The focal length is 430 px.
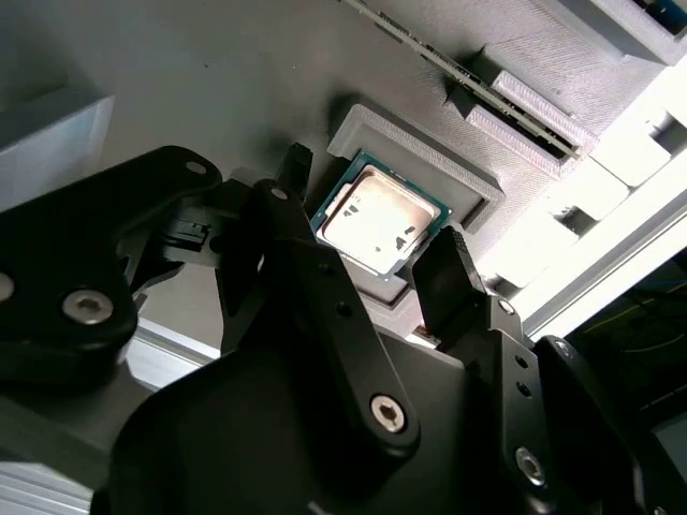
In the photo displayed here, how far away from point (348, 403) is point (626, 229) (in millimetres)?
151

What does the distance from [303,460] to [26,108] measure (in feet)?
0.39

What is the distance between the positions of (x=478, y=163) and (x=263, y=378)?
0.11m

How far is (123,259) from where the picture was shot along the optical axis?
0.08 m

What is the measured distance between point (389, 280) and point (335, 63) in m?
0.08

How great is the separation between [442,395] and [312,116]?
0.10 m

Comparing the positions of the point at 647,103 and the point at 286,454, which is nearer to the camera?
the point at 286,454

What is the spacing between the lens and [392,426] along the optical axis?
64mm

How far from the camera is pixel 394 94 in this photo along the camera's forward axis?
13.3 centimetres

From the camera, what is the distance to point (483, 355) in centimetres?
10.1

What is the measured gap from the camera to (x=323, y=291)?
85 millimetres

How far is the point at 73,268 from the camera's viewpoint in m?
0.07

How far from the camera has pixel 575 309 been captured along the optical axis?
18.5 cm

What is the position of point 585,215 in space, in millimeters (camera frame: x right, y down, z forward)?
(93, -15, 162)

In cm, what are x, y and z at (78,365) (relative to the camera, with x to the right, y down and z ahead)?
(-3.7, 1.6, 5.9)

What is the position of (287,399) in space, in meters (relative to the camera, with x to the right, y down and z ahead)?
(-0.009, 0.023, 0.069)

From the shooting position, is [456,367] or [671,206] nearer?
[456,367]

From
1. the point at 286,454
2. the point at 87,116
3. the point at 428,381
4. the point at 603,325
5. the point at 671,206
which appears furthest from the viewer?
the point at 603,325

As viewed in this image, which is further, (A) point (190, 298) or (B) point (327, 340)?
(A) point (190, 298)

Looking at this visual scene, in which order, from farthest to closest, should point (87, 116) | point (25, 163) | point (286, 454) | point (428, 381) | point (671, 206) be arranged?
point (671, 206)
point (87, 116)
point (25, 163)
point (428, 381)
point (286, 454)

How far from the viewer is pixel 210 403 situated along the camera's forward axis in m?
0.06

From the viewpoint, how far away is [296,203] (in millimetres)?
114

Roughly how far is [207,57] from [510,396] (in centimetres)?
12.4
